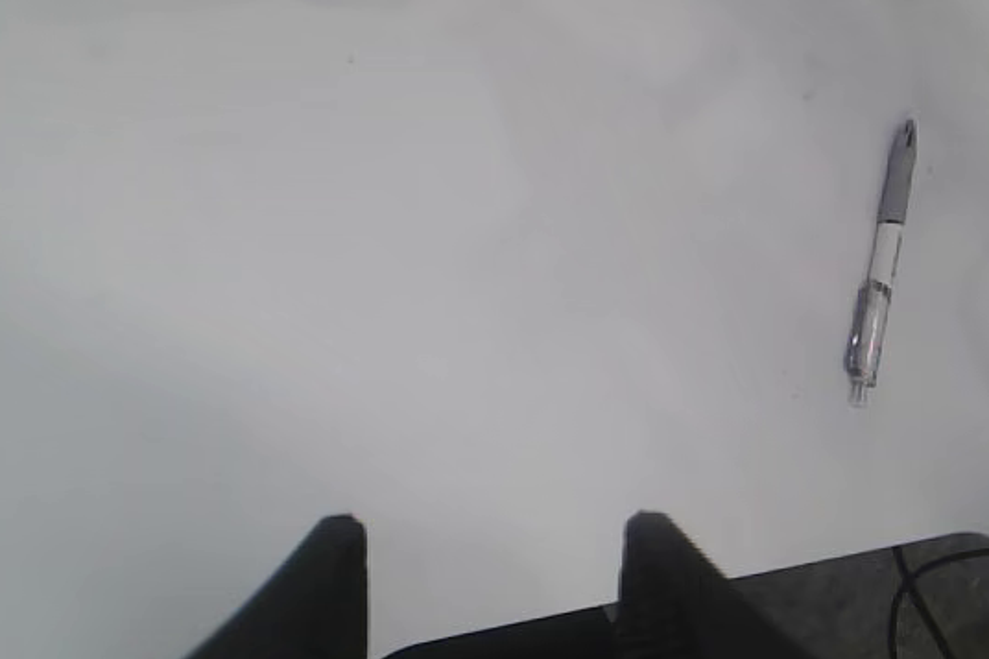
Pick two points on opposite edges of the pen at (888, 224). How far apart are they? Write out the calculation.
Actual size: about 14.9 cm
Edge pixels: (854, 405), (908, 120)
Apparent size = sqrt((908 - 854)^2 + (405 - 120)^2) = 290 px
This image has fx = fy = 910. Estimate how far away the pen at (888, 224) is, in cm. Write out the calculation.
Depth = focal length * actual size / apparent size = 910 * 14.9 / 290 = 46.8 cm
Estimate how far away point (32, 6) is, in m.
0.355
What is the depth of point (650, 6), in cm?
43.1
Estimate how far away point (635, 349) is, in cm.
42.9
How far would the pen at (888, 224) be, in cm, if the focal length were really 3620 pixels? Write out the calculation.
Depth = focal length * actual size / apparent size = 3620 * 14.9 / 290 = 186.0 cm
